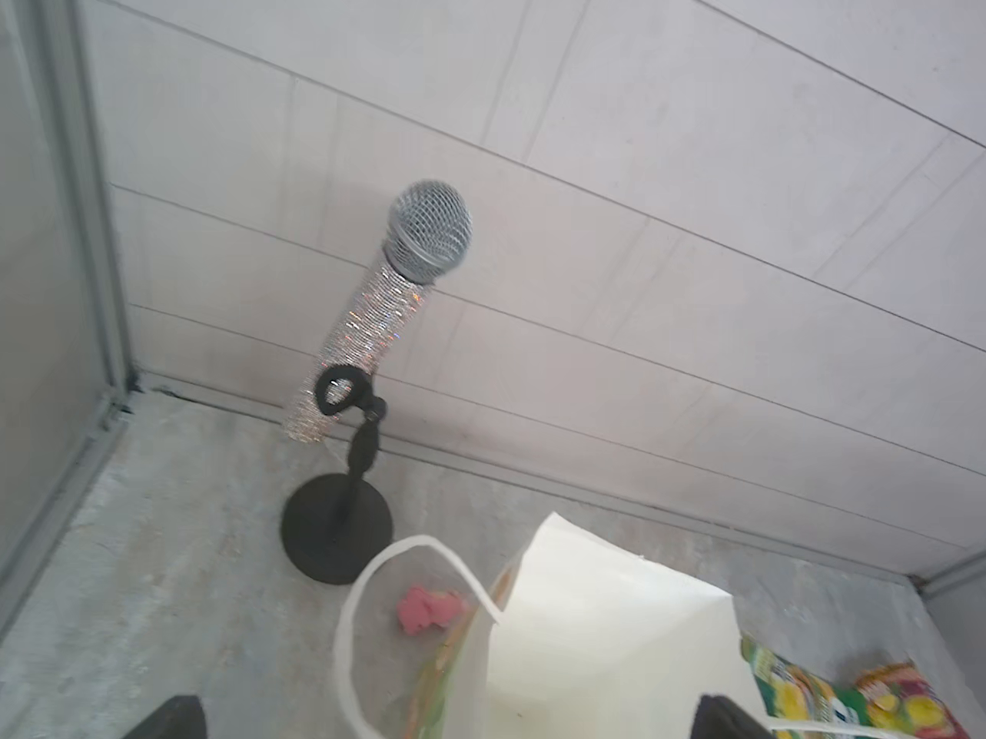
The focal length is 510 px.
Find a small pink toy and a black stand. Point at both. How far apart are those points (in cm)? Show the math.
Small pink toy: at (423, 609), depth ≈ 47.4 cm
Black stand: at (336, 513), depth ≈ 50.9 cm
Difference in the image plane ≈ 11.6 cm
Depth difference = 50.9 − 47.4 = 3.5 cm
Total distance = √(difference in the image plane² + depth difference²) = √(11.6² + 3.5²) = 12.1 cm
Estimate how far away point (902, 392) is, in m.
0.551
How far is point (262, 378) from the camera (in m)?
0.586
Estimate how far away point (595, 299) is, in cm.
50.1
